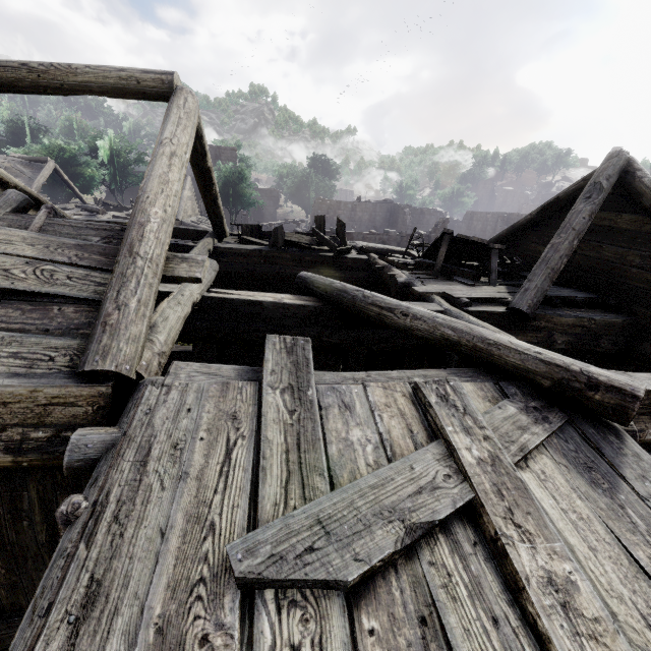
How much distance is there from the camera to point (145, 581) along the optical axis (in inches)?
68.9

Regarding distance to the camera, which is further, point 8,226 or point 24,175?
point 24,175

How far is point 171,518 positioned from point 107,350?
159 cm

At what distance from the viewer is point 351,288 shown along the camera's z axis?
5.27 metres

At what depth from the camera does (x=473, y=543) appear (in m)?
2.12

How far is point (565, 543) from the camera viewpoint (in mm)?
2223

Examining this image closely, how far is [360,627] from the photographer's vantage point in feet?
5.62

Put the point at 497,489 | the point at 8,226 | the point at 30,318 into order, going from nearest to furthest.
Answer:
the point at 497,489
the point at 30,318
the point at 8,226

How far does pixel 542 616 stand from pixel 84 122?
220 feet

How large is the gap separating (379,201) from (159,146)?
42799 millimetres

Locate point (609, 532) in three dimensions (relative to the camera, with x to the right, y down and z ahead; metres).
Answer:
(2.04, 1.49, 2.34)

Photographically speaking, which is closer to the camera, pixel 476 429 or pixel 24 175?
pixel 476 429

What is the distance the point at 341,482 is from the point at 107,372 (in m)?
2.16

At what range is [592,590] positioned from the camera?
194 cm

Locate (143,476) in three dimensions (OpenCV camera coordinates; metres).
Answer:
(-1.23, 1.02, 2.20)

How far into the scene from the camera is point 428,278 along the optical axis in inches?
308

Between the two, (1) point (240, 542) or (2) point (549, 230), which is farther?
(2) point (549, 230)

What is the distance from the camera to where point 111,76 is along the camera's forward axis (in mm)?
5195

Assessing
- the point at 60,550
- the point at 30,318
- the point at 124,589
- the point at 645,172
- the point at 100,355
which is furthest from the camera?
the point at 645,172

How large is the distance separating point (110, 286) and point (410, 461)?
10.5ft

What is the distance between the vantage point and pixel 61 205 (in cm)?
2430

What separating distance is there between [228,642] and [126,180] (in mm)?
42399

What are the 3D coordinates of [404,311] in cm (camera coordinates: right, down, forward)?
(110, -19, 454)
